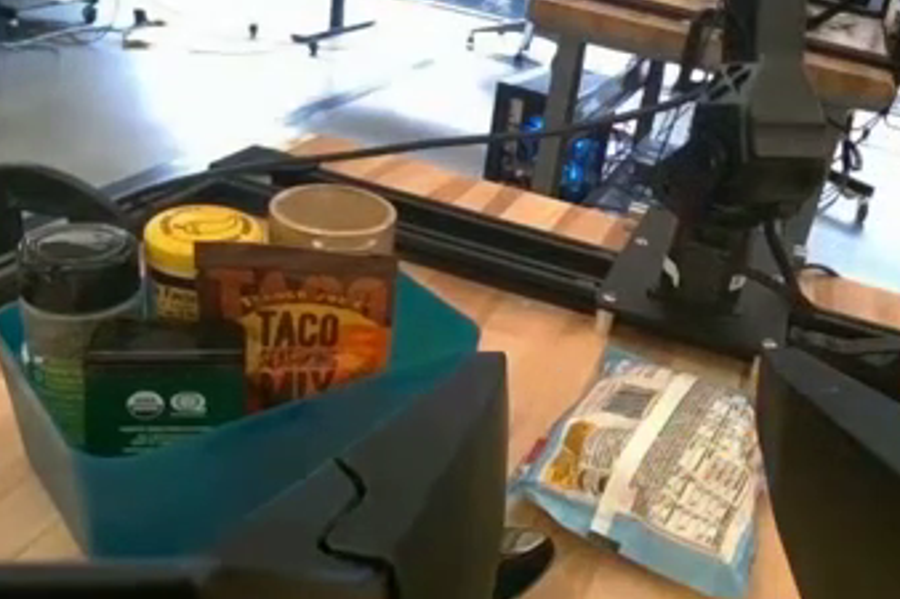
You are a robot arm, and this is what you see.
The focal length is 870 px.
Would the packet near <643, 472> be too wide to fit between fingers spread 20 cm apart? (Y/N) N
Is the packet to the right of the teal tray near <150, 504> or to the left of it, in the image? right
